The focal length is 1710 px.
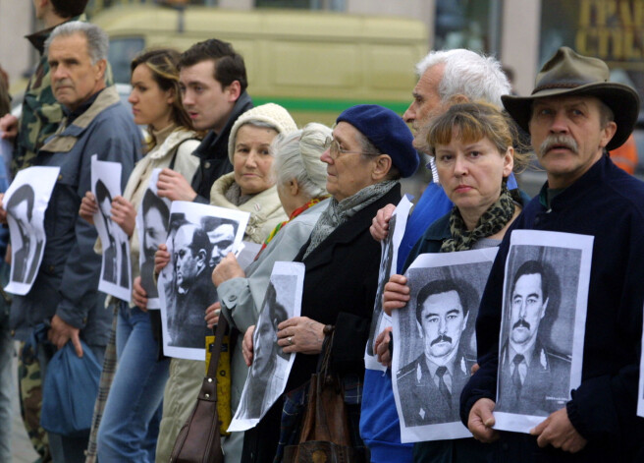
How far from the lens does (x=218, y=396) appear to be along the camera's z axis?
6.63 metres

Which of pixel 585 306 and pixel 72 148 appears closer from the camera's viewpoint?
pixel 585 306

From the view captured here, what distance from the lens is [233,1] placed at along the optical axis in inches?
1338

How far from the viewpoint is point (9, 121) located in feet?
32.5

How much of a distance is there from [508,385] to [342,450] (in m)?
1.18

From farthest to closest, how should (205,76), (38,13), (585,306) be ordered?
(38,13), (205,76), (585,306)

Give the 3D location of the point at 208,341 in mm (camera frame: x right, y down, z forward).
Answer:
(-445, 431, 6709)

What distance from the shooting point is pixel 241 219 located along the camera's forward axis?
7.08 meters

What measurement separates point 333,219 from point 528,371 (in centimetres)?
180

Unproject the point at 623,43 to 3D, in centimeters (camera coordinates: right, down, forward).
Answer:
(609, -378, 3450)

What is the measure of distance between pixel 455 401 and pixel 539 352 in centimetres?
71

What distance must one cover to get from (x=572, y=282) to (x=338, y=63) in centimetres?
2513

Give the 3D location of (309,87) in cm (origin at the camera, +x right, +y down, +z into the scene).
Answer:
(-21, -245, 2921)

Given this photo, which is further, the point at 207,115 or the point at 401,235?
the point at 207,115

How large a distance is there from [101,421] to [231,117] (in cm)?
155

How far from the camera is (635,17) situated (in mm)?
34738

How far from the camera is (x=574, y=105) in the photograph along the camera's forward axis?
175 inches

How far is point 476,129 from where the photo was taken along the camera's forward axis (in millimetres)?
5084

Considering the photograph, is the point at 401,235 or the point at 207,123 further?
the point at 207,123

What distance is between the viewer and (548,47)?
35047 millimetres

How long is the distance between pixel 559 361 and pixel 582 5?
31176 millimetres

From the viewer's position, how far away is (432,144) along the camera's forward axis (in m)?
5.26

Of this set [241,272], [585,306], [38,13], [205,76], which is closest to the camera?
[585,306]
